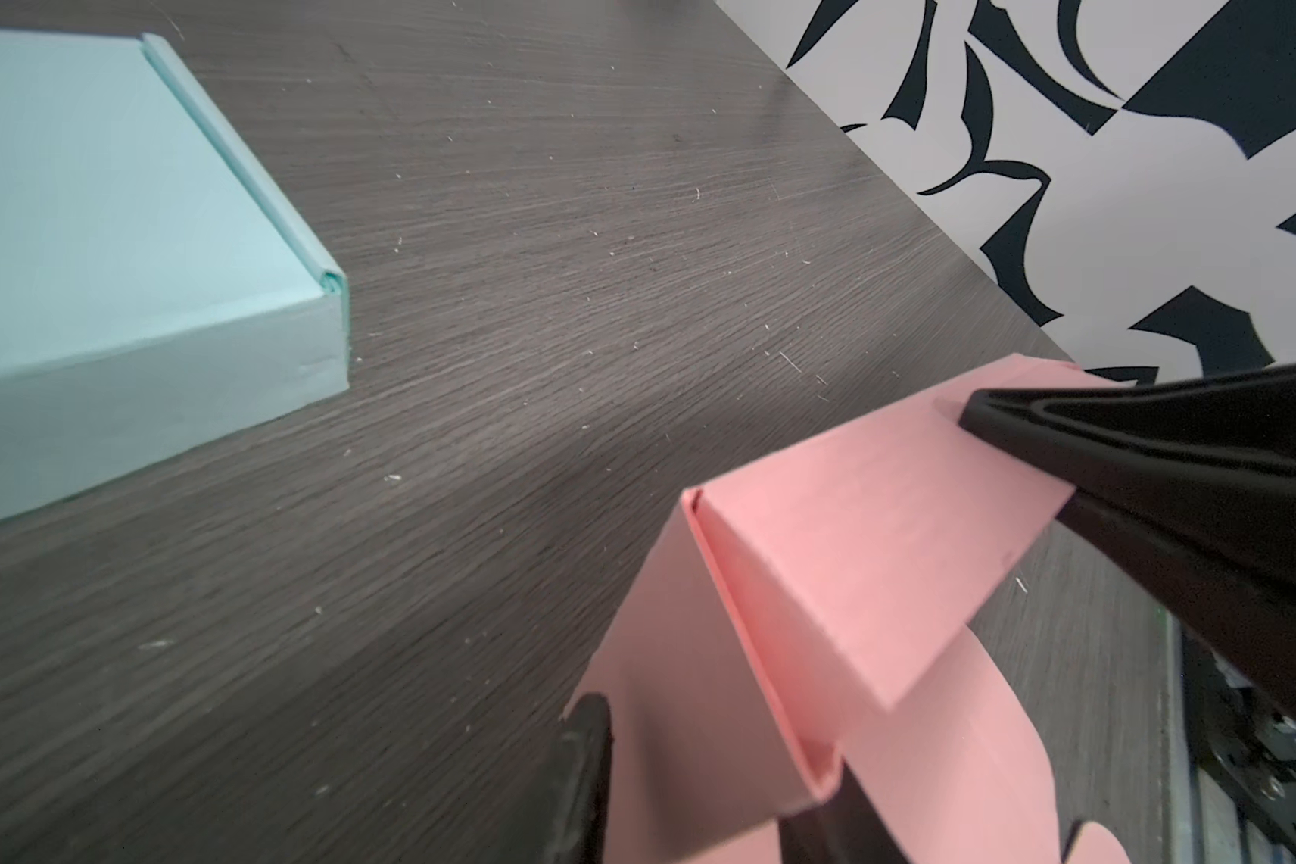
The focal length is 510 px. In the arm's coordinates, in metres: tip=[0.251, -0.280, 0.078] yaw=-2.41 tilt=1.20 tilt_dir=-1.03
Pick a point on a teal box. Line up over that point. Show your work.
Teal box: at (146, 307)
Where the gripper would land: (682, 727)
Gap right in the picture ≈ -0.122 m
Gap up in the picture ≈ 0.073 m
Picture right, in the arm's axes = (cos(yaw), sin(yaw)) = (cos(-2.41), sin(-2.41)) = (-0.744, -0.668)
Picture up, in the arm's axes = (-sin(yaw), cos(yaw)) = (0.668, -0.744)
Move = gap right × picture right + gap up × picture up = -0.122 × (-0.744, -0.668) + 0.073 × (0.668, -0.744) = (0.140, 0.027) m
Target = tip + move = (0.251, -0.280) + (0.140, 0.027) = (0.391, -0.253) m
Length of the move = √(0.140² + 0.027²) = 0.143 m
Lined up to begin with (within 0.02 m)? 0.143 ≥ 0.02, so no
